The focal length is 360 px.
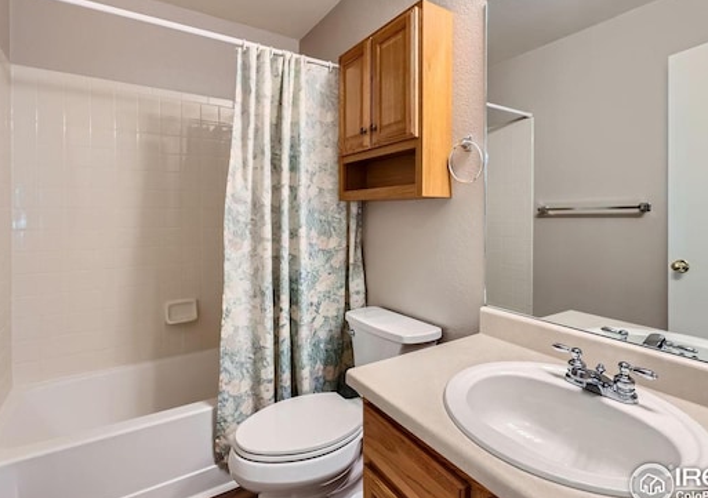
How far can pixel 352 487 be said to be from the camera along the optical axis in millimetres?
1469

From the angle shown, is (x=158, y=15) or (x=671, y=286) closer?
(x=671, y=286)

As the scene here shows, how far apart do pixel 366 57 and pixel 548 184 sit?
924 mm

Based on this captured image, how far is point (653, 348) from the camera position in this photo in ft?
2.89

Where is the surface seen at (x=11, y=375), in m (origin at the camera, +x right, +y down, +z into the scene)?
(-1.71, 0.63, 1.84)

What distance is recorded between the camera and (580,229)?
3.40ft

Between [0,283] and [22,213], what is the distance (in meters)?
0.39

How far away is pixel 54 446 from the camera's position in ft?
4.38

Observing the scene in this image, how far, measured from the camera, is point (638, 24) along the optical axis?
0.88m

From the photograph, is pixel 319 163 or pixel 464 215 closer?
pixel 464 215

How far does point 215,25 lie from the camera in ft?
7.35

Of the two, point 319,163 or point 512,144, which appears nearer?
point 512,144

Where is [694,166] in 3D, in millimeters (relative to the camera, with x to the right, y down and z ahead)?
(775, -190, 804)

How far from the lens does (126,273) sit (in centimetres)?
212

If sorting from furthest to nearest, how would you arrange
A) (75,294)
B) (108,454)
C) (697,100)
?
(75,294)
(108,454)
(697,100)

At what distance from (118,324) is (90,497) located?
0.94 meters

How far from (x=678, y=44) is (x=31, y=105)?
2.62m

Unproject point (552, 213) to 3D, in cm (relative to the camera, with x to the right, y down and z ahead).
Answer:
(61, -11, 110)

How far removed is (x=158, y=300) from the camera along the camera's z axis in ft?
7.24

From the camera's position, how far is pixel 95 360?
205 centimetres

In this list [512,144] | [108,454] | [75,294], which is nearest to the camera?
[512,144]

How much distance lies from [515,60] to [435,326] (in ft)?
3.30

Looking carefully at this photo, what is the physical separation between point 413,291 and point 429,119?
728mm
